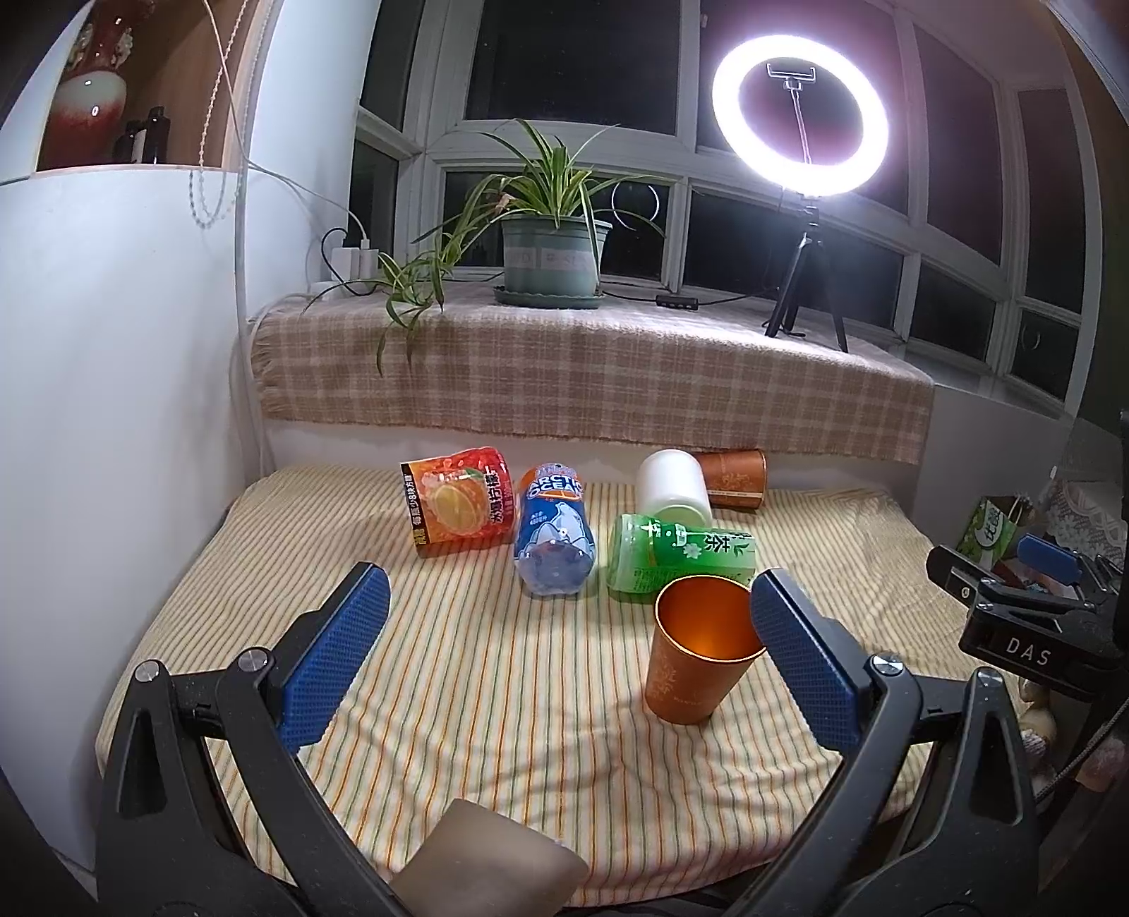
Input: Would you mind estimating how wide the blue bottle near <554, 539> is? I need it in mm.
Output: 58 mm
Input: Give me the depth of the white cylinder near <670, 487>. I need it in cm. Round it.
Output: 39 cm
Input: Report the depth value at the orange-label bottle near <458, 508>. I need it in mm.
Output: 361 mm
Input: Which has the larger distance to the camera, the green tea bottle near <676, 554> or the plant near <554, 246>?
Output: The plant
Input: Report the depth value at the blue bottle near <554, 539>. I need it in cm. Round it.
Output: 32 cm
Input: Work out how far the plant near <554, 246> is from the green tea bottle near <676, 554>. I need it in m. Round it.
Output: 0.38 m
